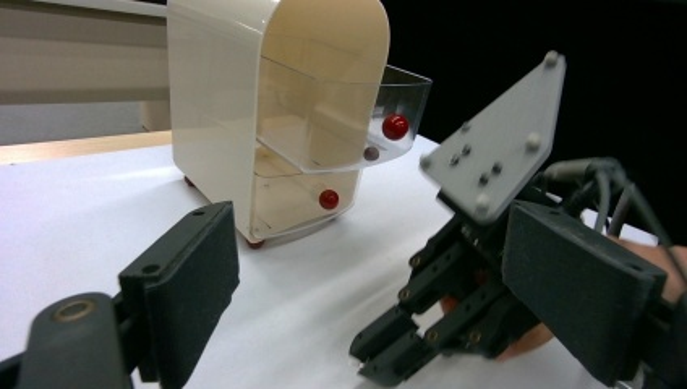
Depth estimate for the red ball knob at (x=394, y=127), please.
~23.4 cm

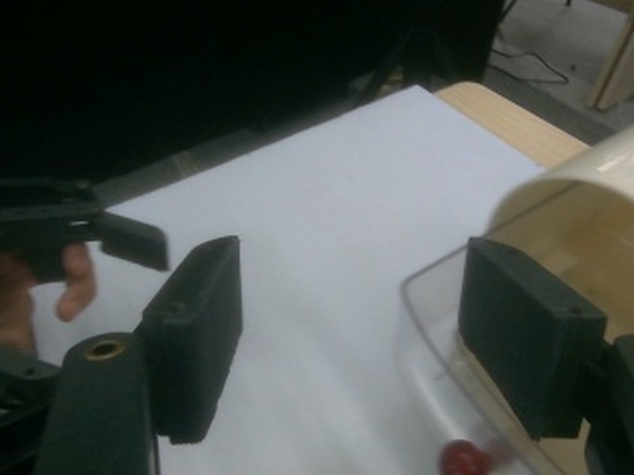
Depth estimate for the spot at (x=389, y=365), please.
~32.1 cm

